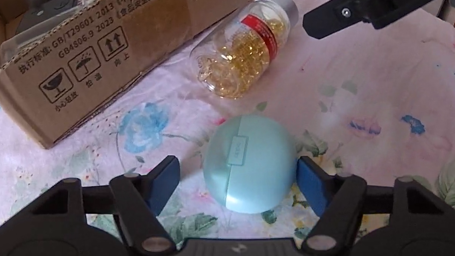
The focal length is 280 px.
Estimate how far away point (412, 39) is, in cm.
23.6
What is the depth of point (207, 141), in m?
0.176
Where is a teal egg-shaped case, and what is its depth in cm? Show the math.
Location: (248, 165)
Opposite edges: (208, 143), (291, 185)
Span in the image = √((291 − 208)² + (185 − 143)²) = 93 px
Real span ≈ 5.0 cm
Depth = focal length × real span / span in the image = 280 × 5.0 / 93 = 15.1 cm
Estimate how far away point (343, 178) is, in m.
0.100
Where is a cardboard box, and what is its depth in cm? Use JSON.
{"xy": [128, 52], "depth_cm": 18.8}
